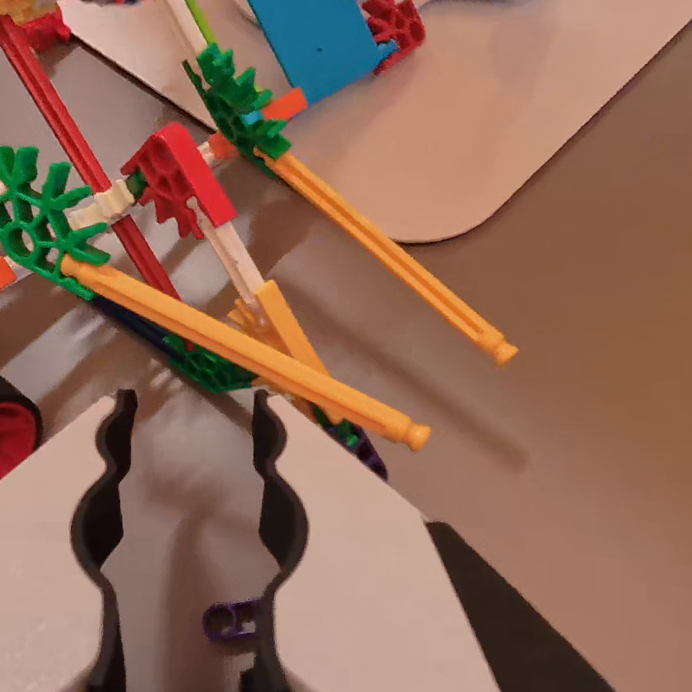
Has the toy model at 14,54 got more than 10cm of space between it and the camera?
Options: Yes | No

Yes

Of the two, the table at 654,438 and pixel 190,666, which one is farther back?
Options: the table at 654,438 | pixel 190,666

the table at 654,438

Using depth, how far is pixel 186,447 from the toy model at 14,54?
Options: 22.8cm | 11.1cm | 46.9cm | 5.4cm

11.1cm

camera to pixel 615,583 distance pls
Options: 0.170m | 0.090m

0.170m

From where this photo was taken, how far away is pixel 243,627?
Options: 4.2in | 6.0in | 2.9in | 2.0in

6.0in

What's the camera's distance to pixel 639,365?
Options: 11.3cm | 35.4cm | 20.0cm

20.0cm

